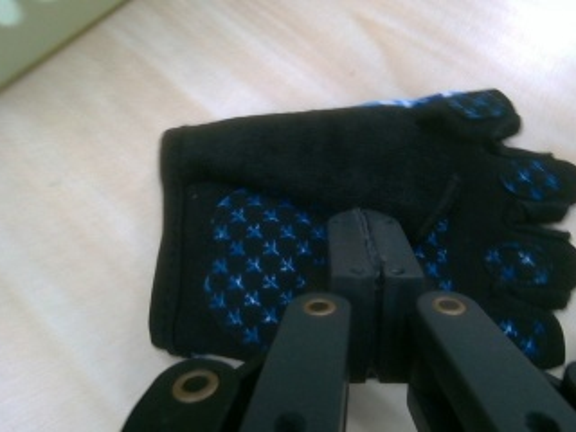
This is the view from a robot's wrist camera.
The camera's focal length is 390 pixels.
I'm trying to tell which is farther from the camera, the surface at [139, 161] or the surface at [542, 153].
My answer is the surface at [139, 161].
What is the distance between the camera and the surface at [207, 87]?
Around 14.4 cm.
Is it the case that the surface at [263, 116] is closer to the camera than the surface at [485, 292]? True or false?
false
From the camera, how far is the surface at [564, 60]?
About 13.5 cm from the camera.
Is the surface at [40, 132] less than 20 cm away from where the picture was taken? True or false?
true
